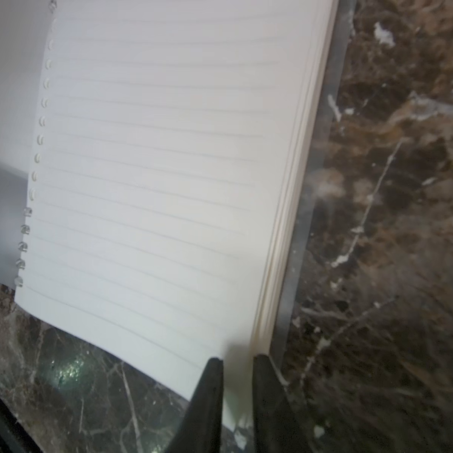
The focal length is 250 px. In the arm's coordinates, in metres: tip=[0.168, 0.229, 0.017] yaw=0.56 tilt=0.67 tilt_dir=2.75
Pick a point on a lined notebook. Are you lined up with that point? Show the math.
Lined notebook: at (179, 88)
Where the gripper would land if it went straight down: (246, 362)
Offset right in the picture ≈ -0.031 m
Offset up in the picture ≈ 0.109 m
Picture right, in the arm's axes = (cos(yaw), sin(yaw)) = (cos(0.56), sin(0.56)) = (0.847, 0.531)
Picture up, in the arm's axes = (-sin(yaw), cos(yaw)) = (-0.531, 0.847)
Move = offset right × picture right + offset up × picture up = -0.031 × (0.847, 0.531) + 0.109 × (-0.531, 0.847) = (-0.084, 0.076) m
Target = tip + move = (0.168, 0.229) + (-0.084, 0.076) = (0.084, 0.305) m
Distance to move = √((-0.084)² + 0.076²) = 0.113 m
Lined up (within 0.02 m)? 0.113 ≥ 0.02, so no
